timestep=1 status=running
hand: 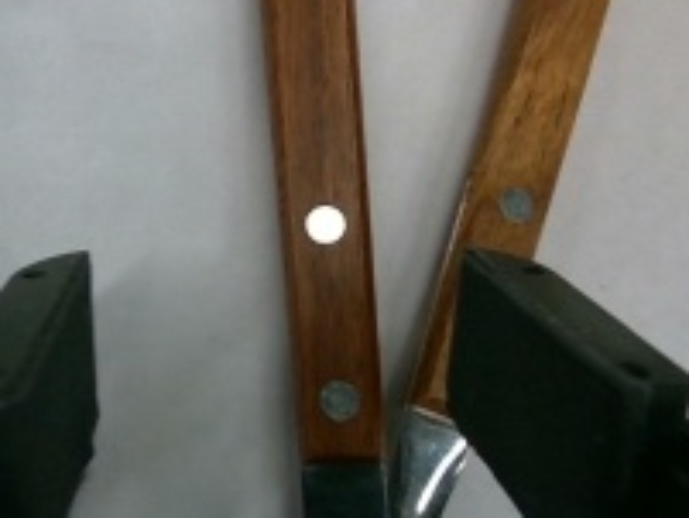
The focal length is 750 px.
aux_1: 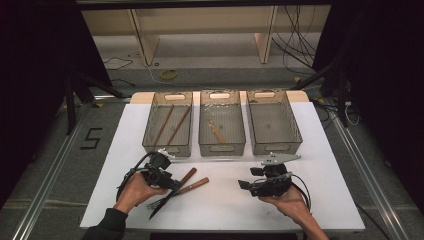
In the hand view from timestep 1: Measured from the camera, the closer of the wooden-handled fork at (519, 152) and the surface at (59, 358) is the surface at (59, 358).
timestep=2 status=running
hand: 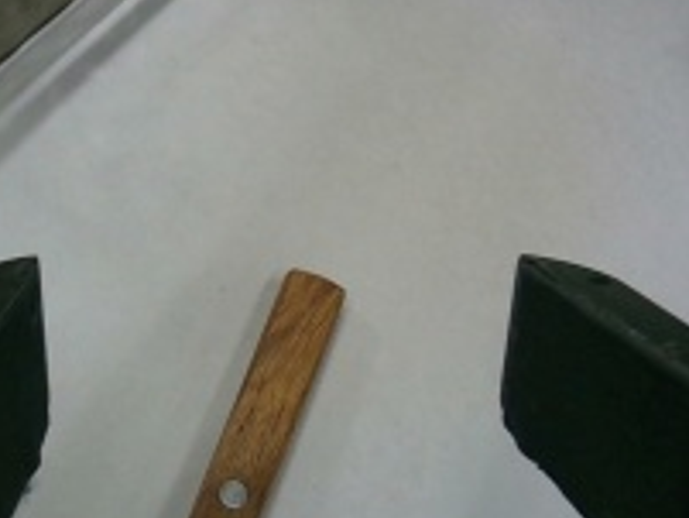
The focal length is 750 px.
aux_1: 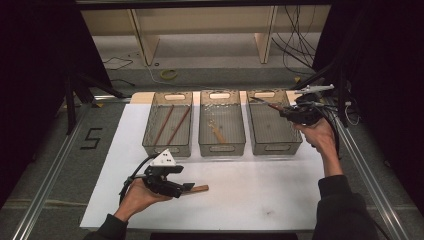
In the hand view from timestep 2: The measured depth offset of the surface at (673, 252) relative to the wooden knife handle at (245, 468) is 0.08 m.
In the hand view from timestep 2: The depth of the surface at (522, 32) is 0.27 m.
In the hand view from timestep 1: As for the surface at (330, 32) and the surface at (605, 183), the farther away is the surface at (605, 183).
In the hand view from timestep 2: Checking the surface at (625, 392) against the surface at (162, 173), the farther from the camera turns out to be the surface at (162, 173).
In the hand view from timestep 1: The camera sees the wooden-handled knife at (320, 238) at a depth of 0.12 m.
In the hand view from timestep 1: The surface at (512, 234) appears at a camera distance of 0.13 m.
